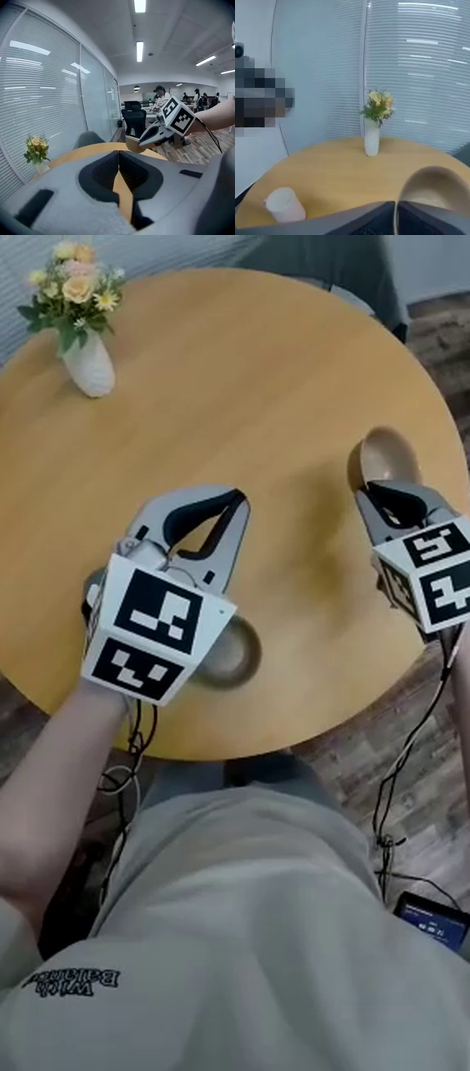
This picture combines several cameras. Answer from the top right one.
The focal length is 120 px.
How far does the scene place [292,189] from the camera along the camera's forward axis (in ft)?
1.428

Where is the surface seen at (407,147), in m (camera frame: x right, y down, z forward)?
(0.324, 0.176, 0.668)

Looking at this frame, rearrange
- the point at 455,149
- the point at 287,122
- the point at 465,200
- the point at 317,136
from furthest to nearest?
the point at 287,122 → the point at 317,136 → the point at 455,149 → the point at 465,200

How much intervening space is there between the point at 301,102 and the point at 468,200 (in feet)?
4.423

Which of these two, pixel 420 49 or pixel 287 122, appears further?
pixel 287 122

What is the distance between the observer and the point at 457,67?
60.1cm

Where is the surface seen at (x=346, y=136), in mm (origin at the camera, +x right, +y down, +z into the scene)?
(-57, 167, 1111)

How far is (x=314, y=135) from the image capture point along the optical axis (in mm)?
1284

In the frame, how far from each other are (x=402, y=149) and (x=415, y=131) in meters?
0.270

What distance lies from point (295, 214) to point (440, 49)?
41.39 inches

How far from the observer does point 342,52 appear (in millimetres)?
944

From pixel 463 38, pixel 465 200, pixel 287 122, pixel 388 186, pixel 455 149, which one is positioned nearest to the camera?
pixel 465 200

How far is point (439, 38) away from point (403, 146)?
0.750 m

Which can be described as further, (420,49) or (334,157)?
(420,49)

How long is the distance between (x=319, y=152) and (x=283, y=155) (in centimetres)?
115.5

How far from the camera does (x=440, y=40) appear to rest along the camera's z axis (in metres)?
0.617

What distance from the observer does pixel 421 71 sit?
72.1cm

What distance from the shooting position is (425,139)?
0.800 metres

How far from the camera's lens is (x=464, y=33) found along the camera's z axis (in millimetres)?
525

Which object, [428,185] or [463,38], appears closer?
[428,185]

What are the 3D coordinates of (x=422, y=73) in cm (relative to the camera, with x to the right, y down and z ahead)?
(43.8, -31.0, 72.1)

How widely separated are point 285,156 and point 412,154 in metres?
1.570

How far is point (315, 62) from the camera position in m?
1.070
